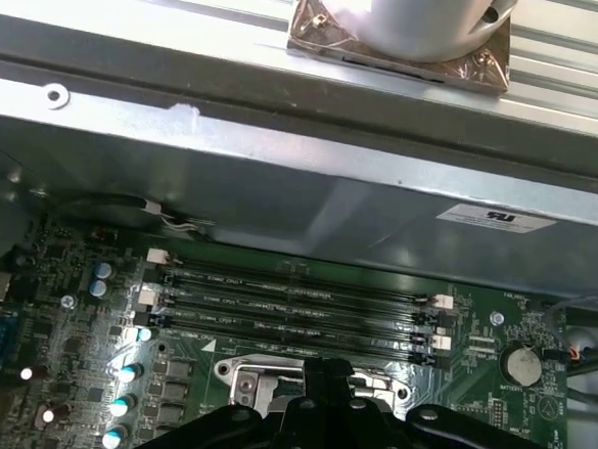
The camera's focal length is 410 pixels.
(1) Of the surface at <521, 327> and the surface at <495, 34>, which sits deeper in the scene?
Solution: My answer is the surface at <495, 34>.
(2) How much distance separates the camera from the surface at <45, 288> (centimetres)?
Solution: I'd say 20.2 cm.
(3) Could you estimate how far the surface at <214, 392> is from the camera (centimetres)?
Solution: I'd estimate 20.2 cm.
